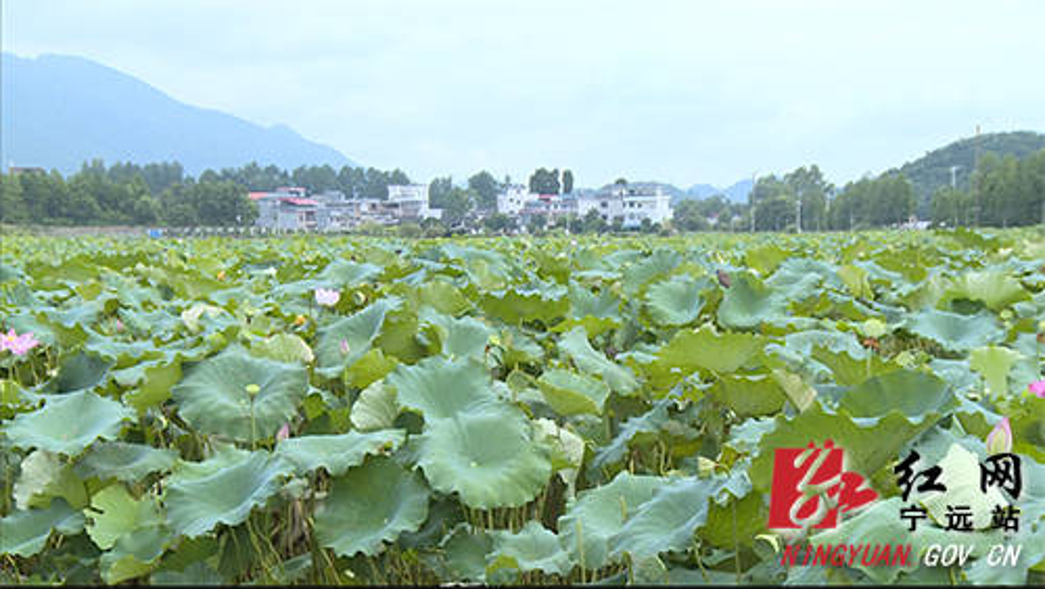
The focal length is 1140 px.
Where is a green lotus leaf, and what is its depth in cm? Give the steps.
Location: (845, 435)
Edge pixels: (755, 456), (937, 418)
Size in the image = √((937 − 755)² + (456 − 418)²) = 186 px
Real size ≈ 56.6 cm
Depth = focal length × real size / size in the image = 1140 × 56.6 / 186 = 346.9 cm
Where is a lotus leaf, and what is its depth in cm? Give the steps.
Location: (241, 395)
Edge pixels: (174, 399), (306, 389)
Size in the image = √((306 − 174)² + (399 − 389)²) = 132 px
Real size ≈ 53.2 cm
Depth = focal length × real size / size in the image = 1140 × 53.2 / 132 = 459.5 cm
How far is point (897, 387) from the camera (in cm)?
401.7
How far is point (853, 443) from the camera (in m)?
3.518
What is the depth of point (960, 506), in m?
3.327
